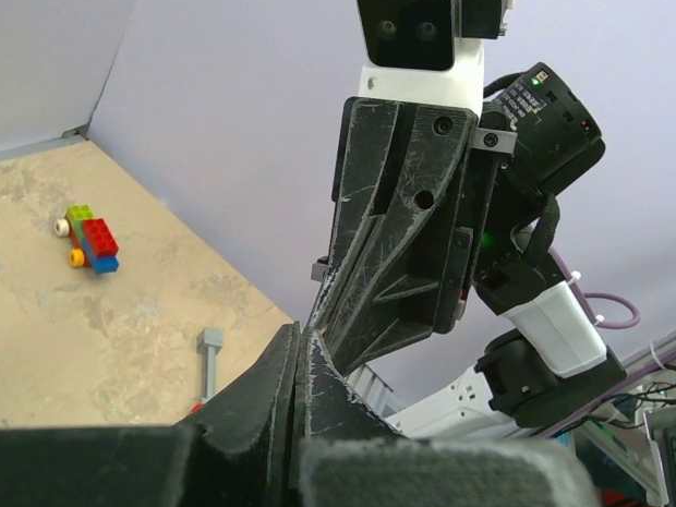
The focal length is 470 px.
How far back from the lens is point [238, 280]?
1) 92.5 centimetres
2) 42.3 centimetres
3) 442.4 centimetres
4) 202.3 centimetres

1)

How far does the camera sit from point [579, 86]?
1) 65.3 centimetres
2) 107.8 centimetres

1)

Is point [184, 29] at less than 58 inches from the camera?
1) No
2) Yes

2)

